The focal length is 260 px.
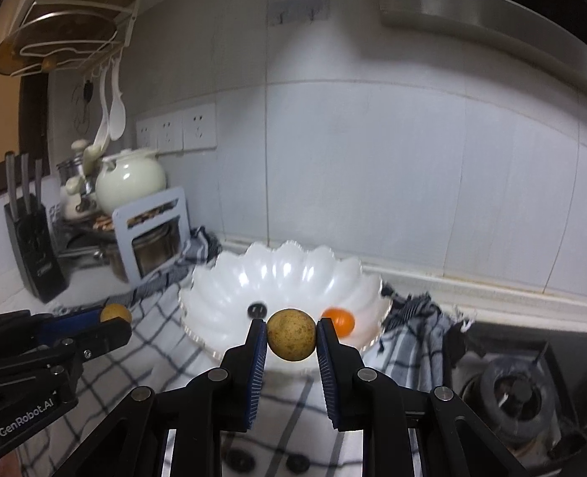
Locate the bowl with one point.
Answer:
(237, 278)

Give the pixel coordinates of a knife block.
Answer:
(34, 235)

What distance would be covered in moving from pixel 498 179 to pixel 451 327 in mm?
254

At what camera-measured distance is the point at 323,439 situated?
0.20m

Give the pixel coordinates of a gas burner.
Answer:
(514,391)

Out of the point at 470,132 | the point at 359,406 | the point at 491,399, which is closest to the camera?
the point at 359,406

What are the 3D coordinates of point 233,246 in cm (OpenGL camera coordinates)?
(-12.5, -1.5, -52.6)

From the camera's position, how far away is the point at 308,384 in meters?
0.27

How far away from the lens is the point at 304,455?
181 millimetres

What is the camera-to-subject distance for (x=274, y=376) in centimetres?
27.7

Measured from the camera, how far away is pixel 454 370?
0.836 ft

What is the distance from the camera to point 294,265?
1.477ft

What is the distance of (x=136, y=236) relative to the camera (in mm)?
414

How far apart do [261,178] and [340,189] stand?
147mm

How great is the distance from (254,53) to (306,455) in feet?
1.89

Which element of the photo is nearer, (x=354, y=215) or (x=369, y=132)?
(x=369, y=132)

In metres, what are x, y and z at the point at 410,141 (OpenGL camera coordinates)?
(0.180, 0.153, -0.352)

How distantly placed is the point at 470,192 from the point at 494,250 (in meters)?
0.12

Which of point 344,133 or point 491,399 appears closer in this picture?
point 491,399

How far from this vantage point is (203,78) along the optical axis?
0.42 metres
